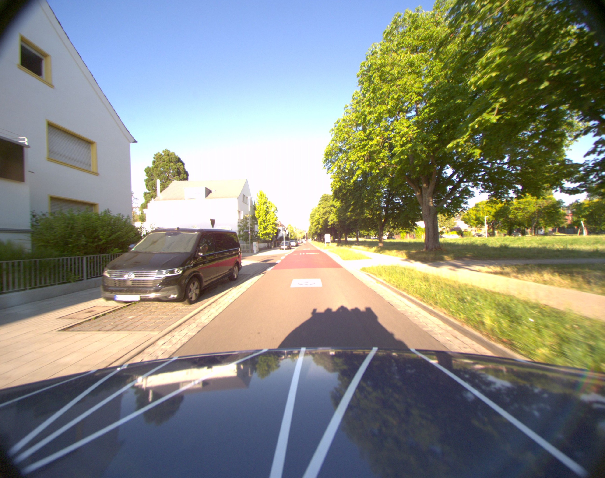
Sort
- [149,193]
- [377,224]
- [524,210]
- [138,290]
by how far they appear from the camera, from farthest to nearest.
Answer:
1. [149,193]
2. [524,210]
3. [377,224]
4. [138,290]

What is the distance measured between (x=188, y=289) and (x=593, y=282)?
10.9m

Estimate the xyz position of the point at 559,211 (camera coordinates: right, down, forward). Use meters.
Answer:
(43.66, -5.17, 36.24)

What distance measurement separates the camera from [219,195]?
31336 mm

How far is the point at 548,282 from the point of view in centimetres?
625

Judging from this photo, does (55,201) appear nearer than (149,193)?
Yes

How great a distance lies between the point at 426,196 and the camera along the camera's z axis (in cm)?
1410

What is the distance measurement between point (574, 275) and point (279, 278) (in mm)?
10044

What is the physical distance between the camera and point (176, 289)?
15.3ft

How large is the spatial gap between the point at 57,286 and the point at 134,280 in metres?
3.80

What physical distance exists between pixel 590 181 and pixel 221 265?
1285 cm

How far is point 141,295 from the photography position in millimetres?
4338

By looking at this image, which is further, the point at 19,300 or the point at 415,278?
the point at 415,278

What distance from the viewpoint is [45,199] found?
320 inches

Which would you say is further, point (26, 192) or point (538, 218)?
point (538, 218)

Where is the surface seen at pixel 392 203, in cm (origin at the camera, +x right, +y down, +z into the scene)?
(987, -427, 2378)

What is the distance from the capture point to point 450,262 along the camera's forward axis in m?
11.6

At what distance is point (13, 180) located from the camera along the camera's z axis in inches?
254

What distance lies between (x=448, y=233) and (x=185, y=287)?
91.2 meters

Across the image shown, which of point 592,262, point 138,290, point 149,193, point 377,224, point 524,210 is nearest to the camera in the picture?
point 138,290

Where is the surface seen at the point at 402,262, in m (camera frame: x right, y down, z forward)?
(6.44, 1.36, 13.78)

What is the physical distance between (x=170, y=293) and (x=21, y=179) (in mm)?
7061

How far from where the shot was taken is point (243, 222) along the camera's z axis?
95.2ft
